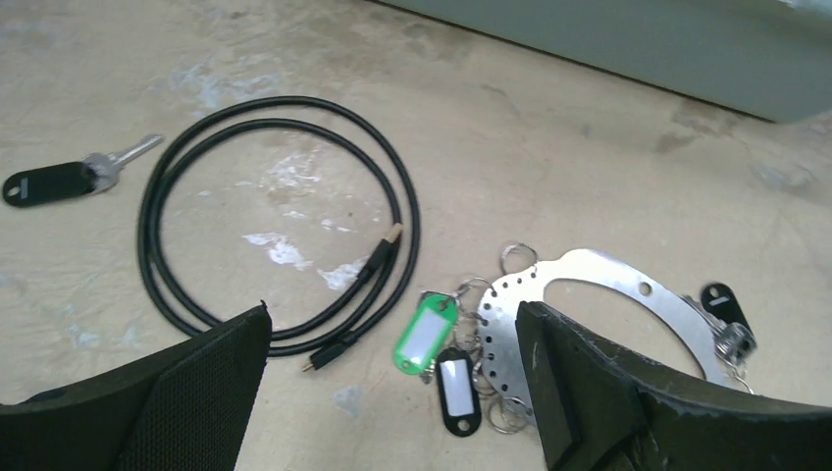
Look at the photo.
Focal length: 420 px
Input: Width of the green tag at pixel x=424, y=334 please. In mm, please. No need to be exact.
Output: 22 mm.
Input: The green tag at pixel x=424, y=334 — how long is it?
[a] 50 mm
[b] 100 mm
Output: a
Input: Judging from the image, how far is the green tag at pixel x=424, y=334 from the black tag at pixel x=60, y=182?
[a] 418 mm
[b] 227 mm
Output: b
